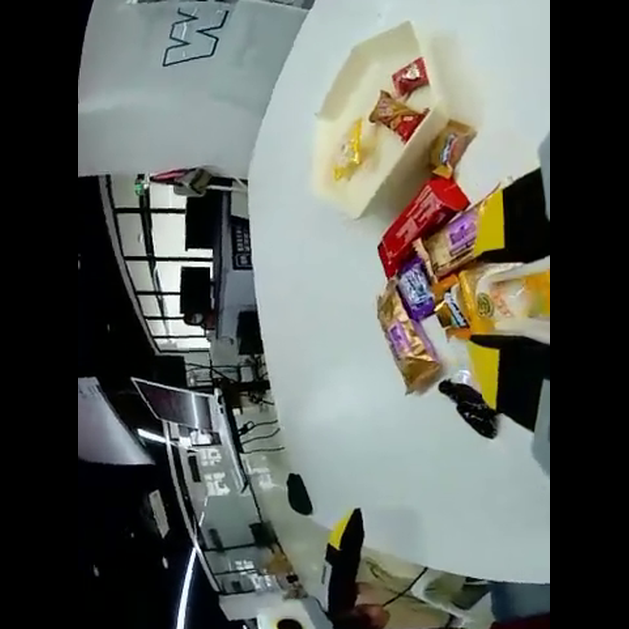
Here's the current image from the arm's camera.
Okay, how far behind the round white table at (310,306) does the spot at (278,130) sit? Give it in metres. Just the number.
0.198
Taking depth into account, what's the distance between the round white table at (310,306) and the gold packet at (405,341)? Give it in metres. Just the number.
0.216
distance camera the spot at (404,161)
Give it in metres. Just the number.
0.162
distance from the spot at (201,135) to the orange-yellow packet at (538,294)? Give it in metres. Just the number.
2.549
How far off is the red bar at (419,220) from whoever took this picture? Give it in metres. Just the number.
0.171
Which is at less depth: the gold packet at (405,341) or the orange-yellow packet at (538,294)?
orange-yellow packet
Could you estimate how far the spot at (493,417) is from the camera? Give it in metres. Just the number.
0.134
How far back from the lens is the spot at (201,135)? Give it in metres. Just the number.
1.844
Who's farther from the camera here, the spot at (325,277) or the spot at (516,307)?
spot at (325,277)
